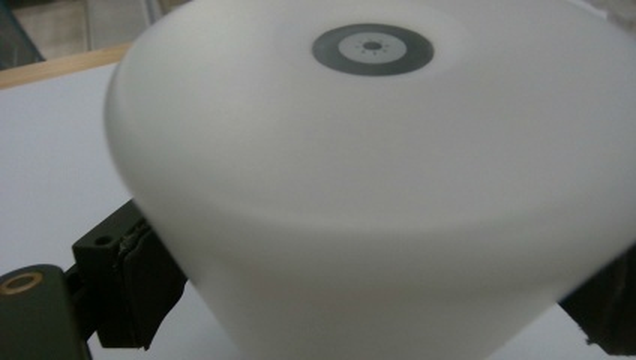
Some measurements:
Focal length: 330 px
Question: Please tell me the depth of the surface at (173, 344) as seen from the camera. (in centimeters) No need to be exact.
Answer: 14 centimeters

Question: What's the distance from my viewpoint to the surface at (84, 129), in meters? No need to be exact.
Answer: 0.24 meters

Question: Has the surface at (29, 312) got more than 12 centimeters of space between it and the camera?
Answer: no

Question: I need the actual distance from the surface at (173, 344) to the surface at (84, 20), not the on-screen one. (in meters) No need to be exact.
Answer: 2.74 meters

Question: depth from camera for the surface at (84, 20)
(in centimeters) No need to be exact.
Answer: 214 centimeters

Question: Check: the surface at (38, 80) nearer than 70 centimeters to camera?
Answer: yes

